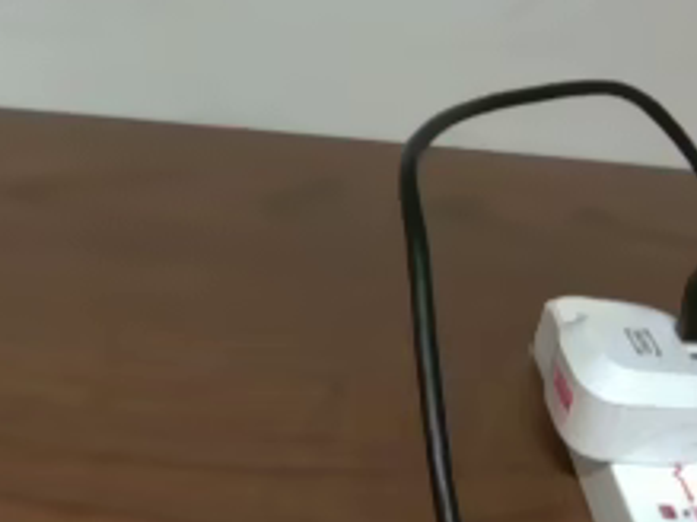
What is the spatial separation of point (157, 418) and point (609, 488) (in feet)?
0.519

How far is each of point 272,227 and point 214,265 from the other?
0.157ft

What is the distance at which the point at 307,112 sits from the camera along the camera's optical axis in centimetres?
62.9

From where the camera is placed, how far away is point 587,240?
21.25 inches

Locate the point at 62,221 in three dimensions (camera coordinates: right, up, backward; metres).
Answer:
(-0.140, 0.019, -0.493)

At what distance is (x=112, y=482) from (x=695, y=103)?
440mm

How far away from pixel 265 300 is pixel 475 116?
0.235m

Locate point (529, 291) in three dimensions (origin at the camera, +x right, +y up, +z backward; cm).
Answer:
(8.2, -1.4, -48.8)

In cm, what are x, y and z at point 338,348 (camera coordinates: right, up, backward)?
(-0.5, -3.6, -42.7)

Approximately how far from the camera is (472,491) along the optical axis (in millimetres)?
362

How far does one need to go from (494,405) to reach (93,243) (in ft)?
0.657

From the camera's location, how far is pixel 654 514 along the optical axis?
0.331 m

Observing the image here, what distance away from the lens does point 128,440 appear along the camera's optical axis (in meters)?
0.361

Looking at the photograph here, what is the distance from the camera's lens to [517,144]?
2.101ft

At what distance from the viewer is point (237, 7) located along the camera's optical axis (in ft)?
1.954

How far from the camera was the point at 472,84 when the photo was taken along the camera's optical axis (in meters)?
0.624

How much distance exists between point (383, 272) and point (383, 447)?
0.411ft

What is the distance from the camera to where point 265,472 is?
1.172 ft
